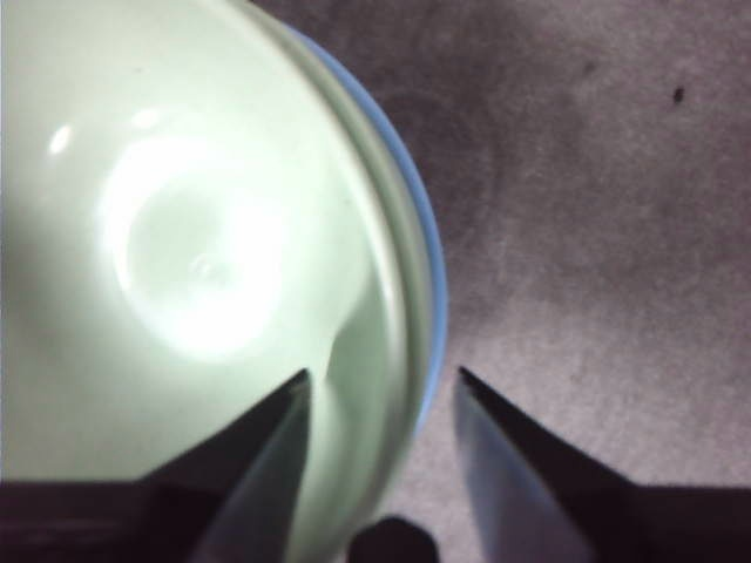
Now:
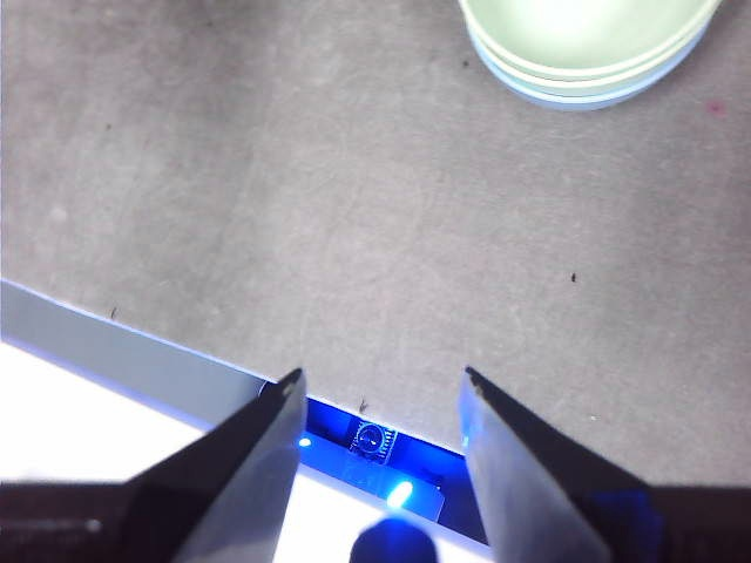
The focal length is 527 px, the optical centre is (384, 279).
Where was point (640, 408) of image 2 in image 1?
out of view
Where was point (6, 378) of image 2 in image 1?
out of view
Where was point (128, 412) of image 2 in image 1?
out of view
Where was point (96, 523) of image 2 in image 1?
on the gripper
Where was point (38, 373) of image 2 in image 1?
out of view
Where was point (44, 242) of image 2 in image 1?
out of view
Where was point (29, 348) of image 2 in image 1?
out of view
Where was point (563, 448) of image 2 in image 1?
on the gripper
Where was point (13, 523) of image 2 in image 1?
on the gripper
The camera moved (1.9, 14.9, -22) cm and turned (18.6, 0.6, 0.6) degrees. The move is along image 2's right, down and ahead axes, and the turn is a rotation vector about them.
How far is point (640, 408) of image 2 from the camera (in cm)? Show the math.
Match in image 1: out of view, so can't triangulate
Depth by eye ≈ 31.7 cm
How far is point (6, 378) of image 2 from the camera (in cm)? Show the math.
Match in image 1: out of view, so can't triangulate
Depth by eye ≈ 43.9 cm
